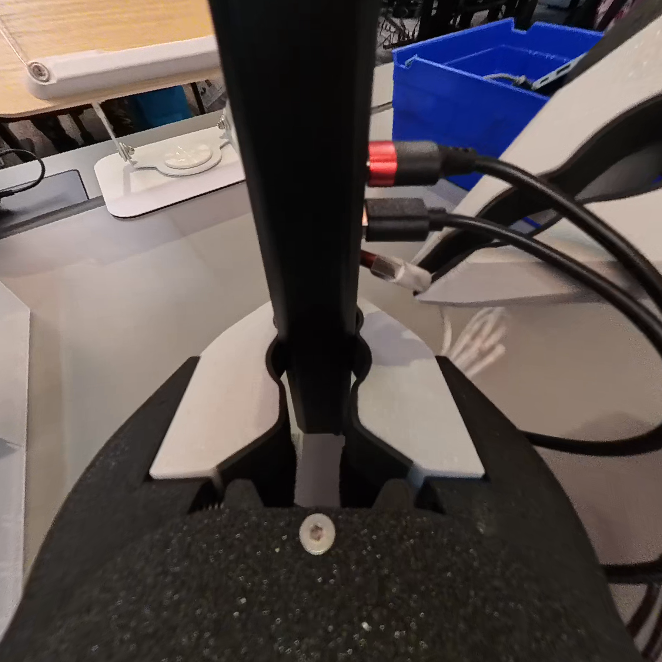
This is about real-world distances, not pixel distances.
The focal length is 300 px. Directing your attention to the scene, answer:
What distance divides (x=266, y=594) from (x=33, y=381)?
0.897 ft

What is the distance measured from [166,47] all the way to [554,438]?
14.35 inches

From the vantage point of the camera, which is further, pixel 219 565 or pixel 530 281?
pixel 530 281

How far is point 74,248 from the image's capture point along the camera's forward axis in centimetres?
29.9

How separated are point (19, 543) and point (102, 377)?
9.9 cm

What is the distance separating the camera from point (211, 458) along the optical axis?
64 mm

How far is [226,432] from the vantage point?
0.229 ft

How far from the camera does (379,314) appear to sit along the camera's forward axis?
113 mm

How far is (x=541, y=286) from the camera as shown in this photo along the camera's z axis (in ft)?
0.27

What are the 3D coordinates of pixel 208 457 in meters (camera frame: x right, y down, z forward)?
(-0.027, 0.027, 0.064)

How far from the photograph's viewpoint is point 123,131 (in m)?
1.57

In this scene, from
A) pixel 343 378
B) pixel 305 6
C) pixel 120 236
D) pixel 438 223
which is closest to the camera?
pixel 305 6

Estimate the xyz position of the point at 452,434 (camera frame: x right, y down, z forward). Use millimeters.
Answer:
(28, 24, 71)

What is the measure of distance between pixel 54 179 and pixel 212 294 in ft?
1.08

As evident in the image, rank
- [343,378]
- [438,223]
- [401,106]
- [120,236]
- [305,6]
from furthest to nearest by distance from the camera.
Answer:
[401,106]
[120,236]
[343,378]
[438,223]
[305,6]

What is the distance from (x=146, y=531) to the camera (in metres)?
0.05

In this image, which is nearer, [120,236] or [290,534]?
[290,534]

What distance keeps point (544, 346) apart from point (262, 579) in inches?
9.86

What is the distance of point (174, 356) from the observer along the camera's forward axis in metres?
0.23

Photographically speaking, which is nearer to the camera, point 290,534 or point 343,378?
point 290,534

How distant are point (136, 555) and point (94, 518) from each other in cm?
1.5

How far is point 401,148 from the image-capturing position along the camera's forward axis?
0.07m

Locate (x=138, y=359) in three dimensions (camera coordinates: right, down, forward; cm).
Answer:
(-14.8, 2.1, 22.5)
